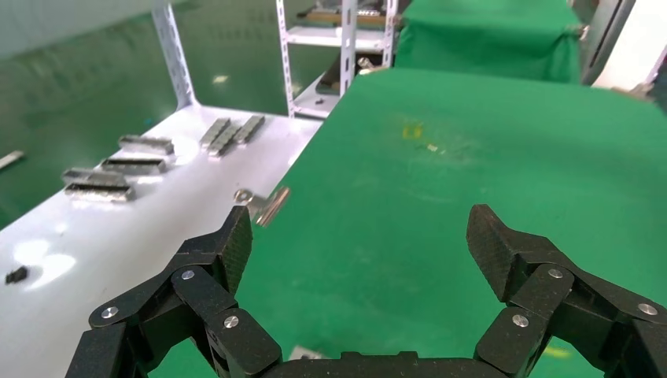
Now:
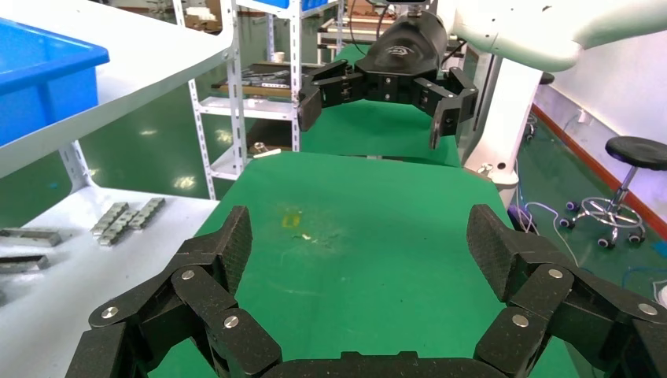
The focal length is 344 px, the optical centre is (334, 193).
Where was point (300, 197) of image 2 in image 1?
[417, 110]
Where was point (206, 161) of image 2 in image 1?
[289, 96]
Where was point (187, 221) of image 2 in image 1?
[289, 139]
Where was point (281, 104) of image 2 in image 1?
[371, 33]
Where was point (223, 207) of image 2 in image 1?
[336, 117]
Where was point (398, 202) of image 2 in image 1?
[533, 120]
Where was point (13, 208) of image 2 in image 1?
[117, 140]
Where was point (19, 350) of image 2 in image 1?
[153, 238]
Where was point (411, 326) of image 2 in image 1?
[576, 244]
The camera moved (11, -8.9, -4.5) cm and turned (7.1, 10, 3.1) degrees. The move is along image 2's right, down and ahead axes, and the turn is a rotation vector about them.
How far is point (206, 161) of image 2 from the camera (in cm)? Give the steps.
Match in image 1: (289, 96)
Lens distortion: small
Without the rotation = (289, 96) rotated by (-7.1, -10, -3.1) degrees = (224, 142)
Disparity in y = 142 - 161 = -19 px
Pixels from centre = 142 - 193 = -51 px
Depth = (focal length × move down - pixels from centre × move ahead) / disparity = (344 × (-8.9) - (-51) × (-4.5)) / (-19) = (-3061.6 - 229.5) / (-19) = -3291.1 / (-19) = 173.2 cm
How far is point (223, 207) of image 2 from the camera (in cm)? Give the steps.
Match in image 1: (336, 117)
Lens distortion: small
Without the rotation = (336, 117) rotated by (-7.1, -10, -3.1) degrees = (273, 162)
Disparity in x = 273 - 223 = 50 px
Pixels from centre = 273 - 334 = -61 px
Depth = (focal length × move right - pixels from centre × move ahead) / disparity = (344 × 11 - (-61) × (-4.5)) / 50 = (3784 - 274.5) / 50 = 3509.5 / 50 = 70.2 cm
